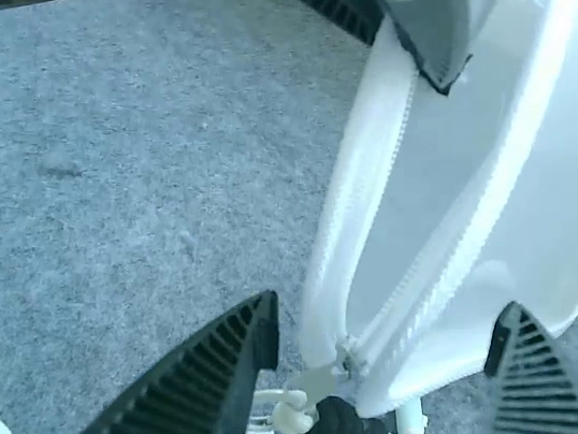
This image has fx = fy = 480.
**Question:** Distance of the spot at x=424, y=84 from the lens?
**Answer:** Approximately 12.5 centimeters.

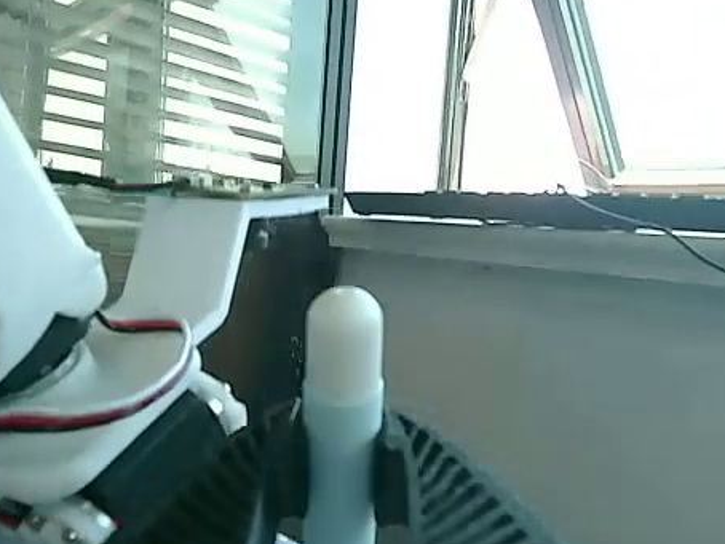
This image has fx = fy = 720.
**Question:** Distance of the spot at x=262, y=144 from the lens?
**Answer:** Approximately 80.4 centimeters.

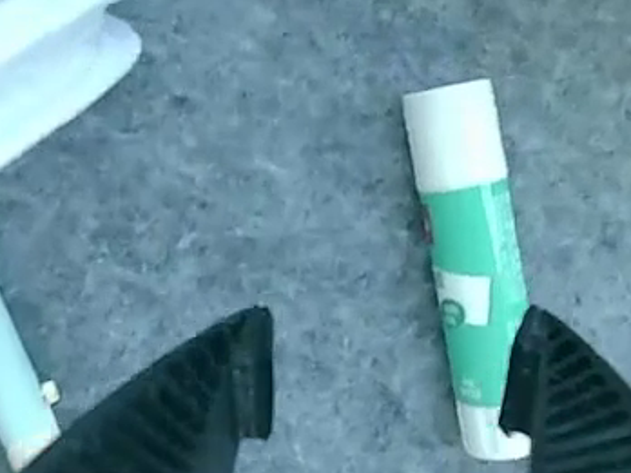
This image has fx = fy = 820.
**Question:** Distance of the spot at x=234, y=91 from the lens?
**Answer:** Approximately 19.2 centimeters.

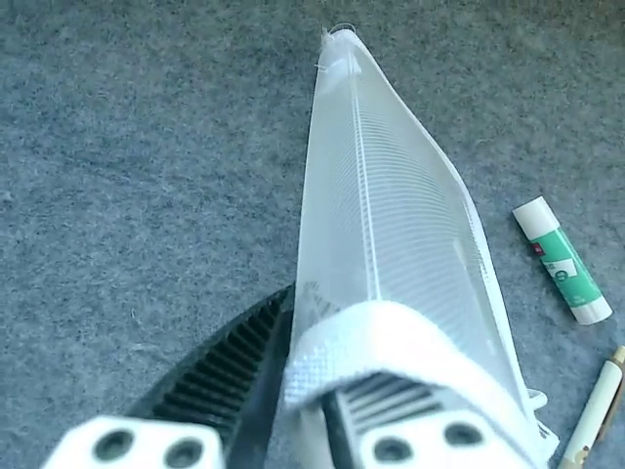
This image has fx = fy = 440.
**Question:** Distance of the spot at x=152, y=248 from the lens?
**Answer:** Approximately 26.3 centimeters.

